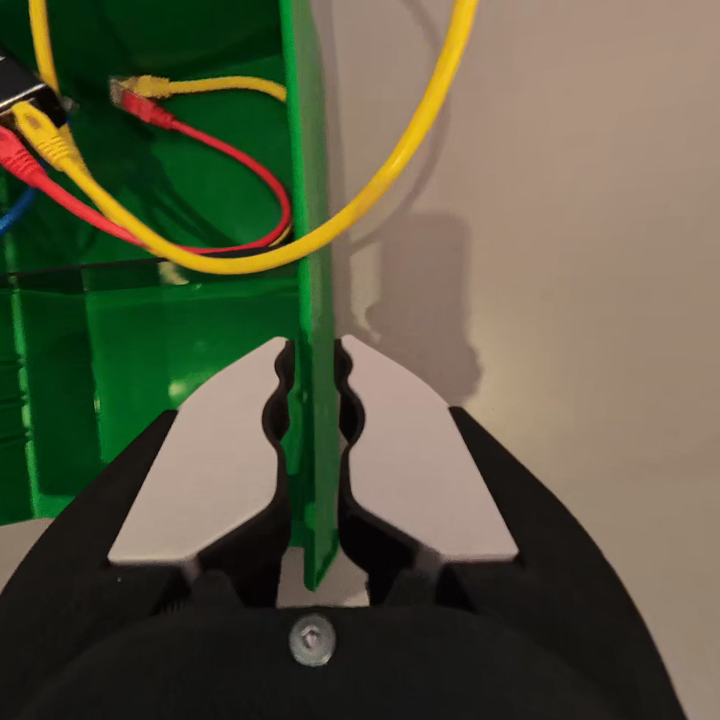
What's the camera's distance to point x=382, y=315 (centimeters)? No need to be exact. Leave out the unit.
24
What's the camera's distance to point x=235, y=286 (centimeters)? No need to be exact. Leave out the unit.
25
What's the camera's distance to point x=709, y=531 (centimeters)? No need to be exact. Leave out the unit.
22
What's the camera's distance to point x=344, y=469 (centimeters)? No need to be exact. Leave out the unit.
8
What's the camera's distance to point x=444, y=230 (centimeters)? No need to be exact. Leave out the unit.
23
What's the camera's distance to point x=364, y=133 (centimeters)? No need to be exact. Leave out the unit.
23
